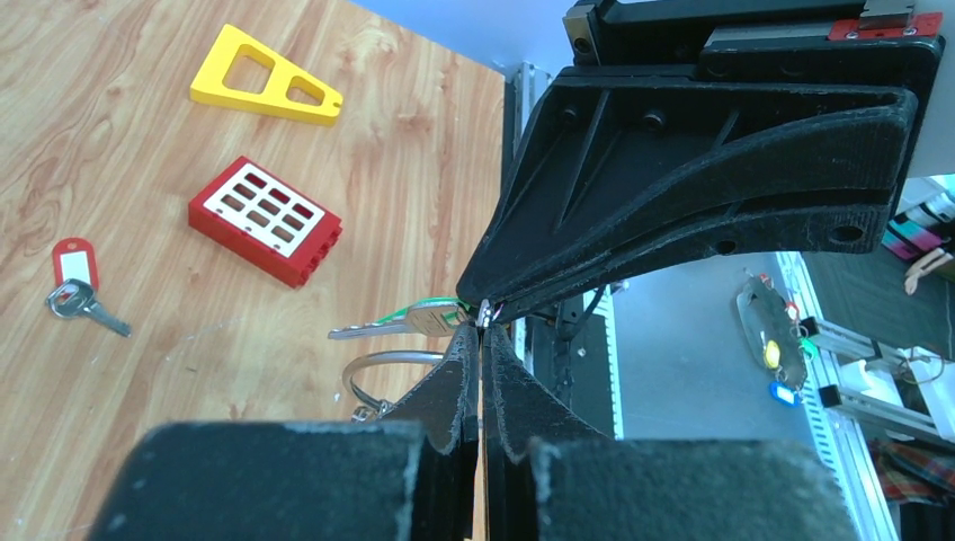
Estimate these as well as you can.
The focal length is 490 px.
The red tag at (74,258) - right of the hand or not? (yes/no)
no
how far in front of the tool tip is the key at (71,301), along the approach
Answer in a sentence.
The forward distance from the fingertips along the approach axis to the key at (71,301) is 0.107 m.
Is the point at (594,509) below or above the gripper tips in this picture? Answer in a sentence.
In the picture, the point at (594,509) is below the gripper tips.
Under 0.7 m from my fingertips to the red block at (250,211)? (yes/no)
yes
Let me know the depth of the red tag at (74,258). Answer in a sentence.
As far as I can tell, the red tag at (74,258) is 0.334 m from the camera.
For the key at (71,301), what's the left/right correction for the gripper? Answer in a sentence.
Centering the tool tip on the key at (71,301) calls for a sideways translation of 0.276 m to the left.
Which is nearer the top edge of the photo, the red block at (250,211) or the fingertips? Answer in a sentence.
The red block at (250,211) is nearer the top of the photo than the fingertips.
